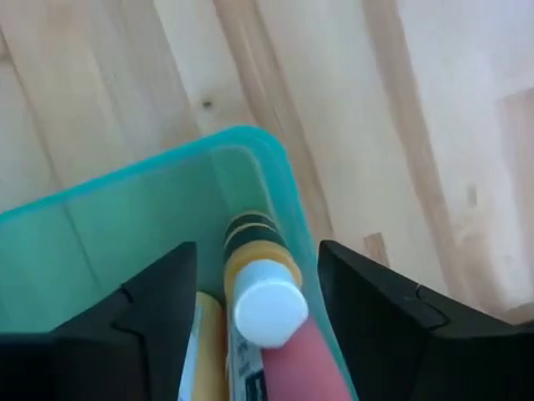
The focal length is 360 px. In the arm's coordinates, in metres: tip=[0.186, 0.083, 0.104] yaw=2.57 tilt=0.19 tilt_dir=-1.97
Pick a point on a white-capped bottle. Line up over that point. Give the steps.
White-capped bottle: at (260, 292)
Spot straight below the gripper: (256, 196)
Offset right in the image ≈ -0.001 m
Offset up in the image ≈ -0.017 m
Image right, in the arm's axes = (cos(yaw), sin(yaw)) = (cos(2.57), sin(2.57)) = (-0.841, 0.541)
Image up, in the arm's axes = (-sin(yaw), cos(yaw)) = (-0.541, -0.841)
Move = offset right × image right + offset up × image up = -0.001 × (-0.841, 0.541) + (-0.017) × (-0.541, -0.841) = (0.010, 0.014) m
New position = tip + move = (0.186, 0.083) + (0.010, 0.014) = (0.196, 0.097) m
Length of the move = √(0.010² + 0.014²) = 0.017 m
Lined up before the move (within 0.02 m)? 0.017 < 0.02, so yes
